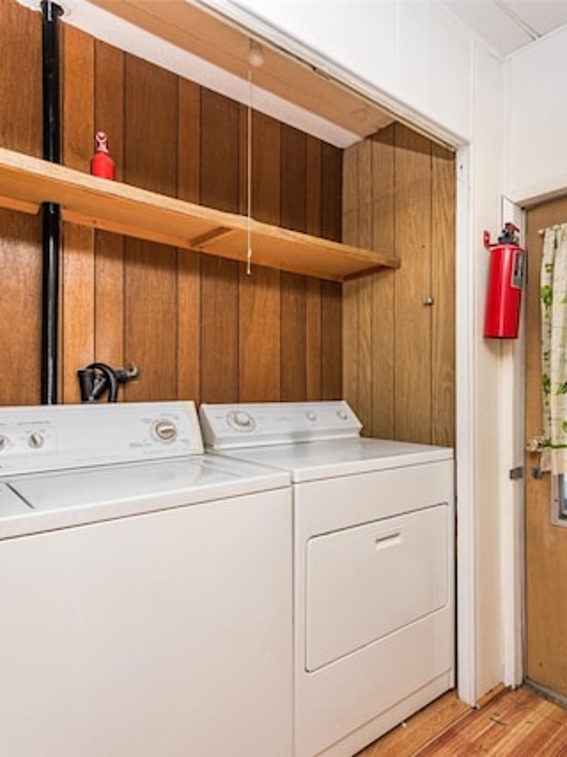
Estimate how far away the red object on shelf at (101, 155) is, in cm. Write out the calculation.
Endpoints: (104, 131), (101, 178)
True span ≈ 15.6 cm
Span in pixels = √((104 - 101)² + (178 - 131)²) = 47 px
Focal length ≈ 520 px
Distance = focal length × true span / span in pixels = 520 × 15.6 / 47 = 172.6 cm
